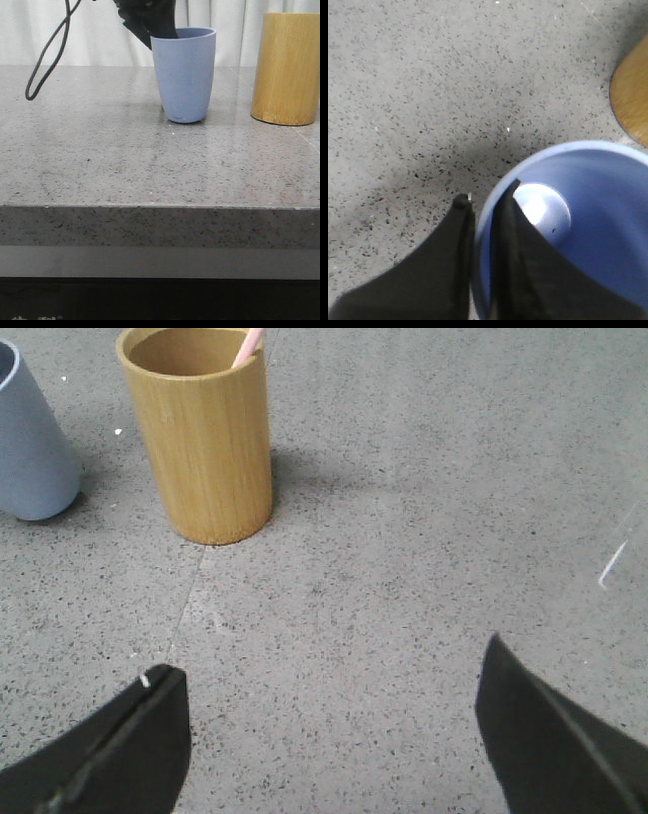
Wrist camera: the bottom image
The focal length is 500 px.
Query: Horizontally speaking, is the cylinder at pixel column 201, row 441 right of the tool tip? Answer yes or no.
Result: no
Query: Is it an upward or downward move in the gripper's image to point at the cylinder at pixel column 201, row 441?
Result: up
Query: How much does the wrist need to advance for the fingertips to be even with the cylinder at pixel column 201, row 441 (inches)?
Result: approx. 7.8 in
